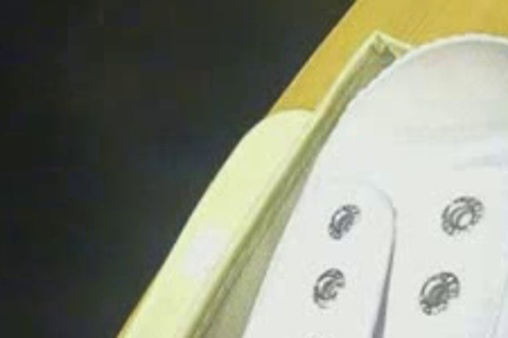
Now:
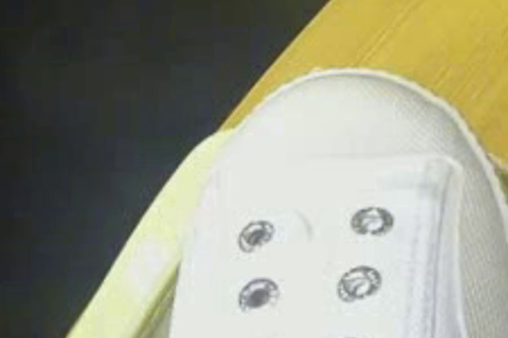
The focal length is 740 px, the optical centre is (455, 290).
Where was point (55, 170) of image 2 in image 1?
[102, 166]
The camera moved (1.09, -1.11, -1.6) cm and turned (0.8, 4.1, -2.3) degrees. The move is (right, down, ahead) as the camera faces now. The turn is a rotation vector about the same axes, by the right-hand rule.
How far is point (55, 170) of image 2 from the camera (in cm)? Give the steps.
In image 1: (102, 166)
Lens distortion: too large to triangulate
Depth by eye ≈ 81.3 cm
